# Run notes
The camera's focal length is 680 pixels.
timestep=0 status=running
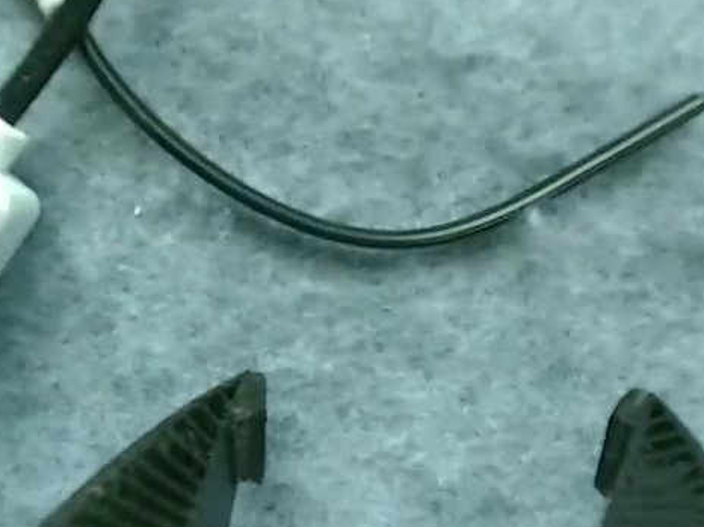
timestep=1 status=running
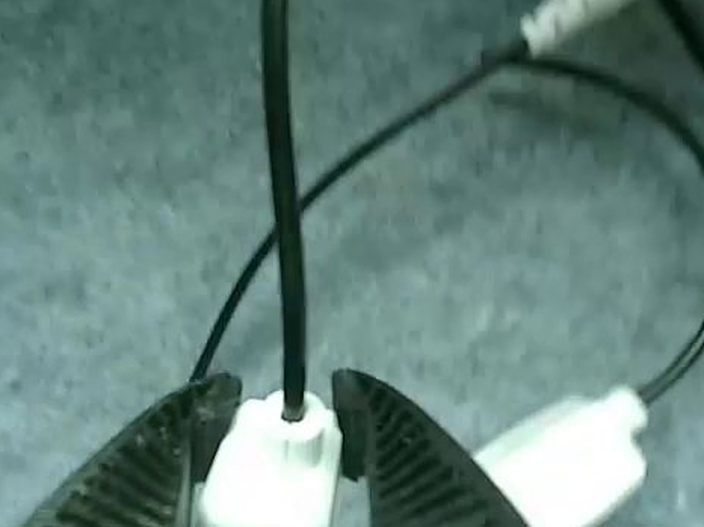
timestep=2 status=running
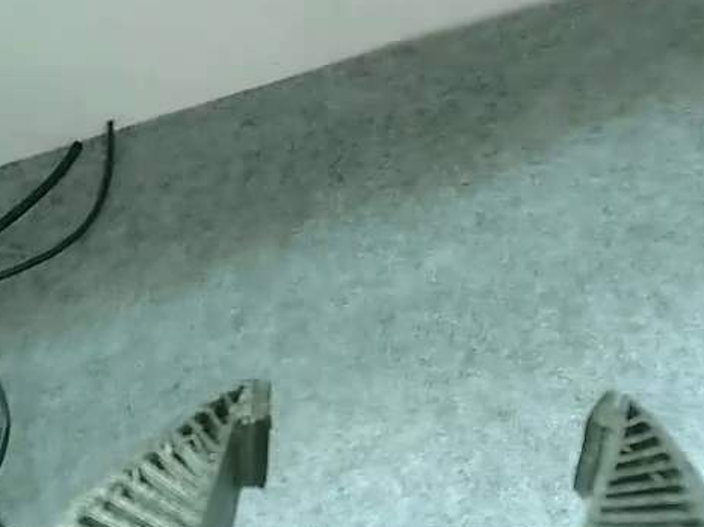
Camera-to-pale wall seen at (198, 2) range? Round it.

Measured from the camera, the pale wall seen at (198, 2) is 37cm away.

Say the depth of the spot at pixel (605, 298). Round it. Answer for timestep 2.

The spot at pixel (605, 298) is at a depth of 36cm.

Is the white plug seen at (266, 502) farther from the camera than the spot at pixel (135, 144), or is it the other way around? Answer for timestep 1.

Between the white plug seen at (266, 502) and the spot at pixel (135, 144), the object deeper in the scene is the spot at pixel (135, 144).

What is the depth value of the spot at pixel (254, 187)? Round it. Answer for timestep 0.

The spot at pixel (254, 187) is at a depth of 12cm.

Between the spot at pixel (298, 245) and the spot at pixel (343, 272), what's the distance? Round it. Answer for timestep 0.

Measured in 3D, the distance from the spot at pixel (298, 245) to the spot at pixel (343, 272) is 1cm.

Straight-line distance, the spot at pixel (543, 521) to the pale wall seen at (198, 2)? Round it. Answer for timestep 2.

Going straight from the spot at pixel (543, 521) to the pale wall seen at (198, 2) covers 31cm.

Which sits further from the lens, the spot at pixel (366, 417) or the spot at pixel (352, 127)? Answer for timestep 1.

For the spot at pixel (352, 127) versus the spot at pixel (366, 417), the deeper object is the spot at pixel (352, 127).

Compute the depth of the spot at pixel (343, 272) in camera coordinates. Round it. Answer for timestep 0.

The distance between the lens and the spot at pixel (343, 272) is 12cm.

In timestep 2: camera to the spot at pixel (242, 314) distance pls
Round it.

From where the picture was taken, the spot at pixel (242, 314) is about 36cm away.

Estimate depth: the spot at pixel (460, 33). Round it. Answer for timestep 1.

The depth of the spot at pixel (460, 33) is 20cm.

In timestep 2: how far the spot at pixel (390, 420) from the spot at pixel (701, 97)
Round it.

A straight line from the spot at pixel (390, 420) to the spot at pixel (701, 97) would be 28cm long.

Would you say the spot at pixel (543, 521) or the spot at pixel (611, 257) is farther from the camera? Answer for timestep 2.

Given the spot at pixel (543, 521) and the spot at pixel (611, 257), the farther one from the lens is the spot at pixel (611, 257).

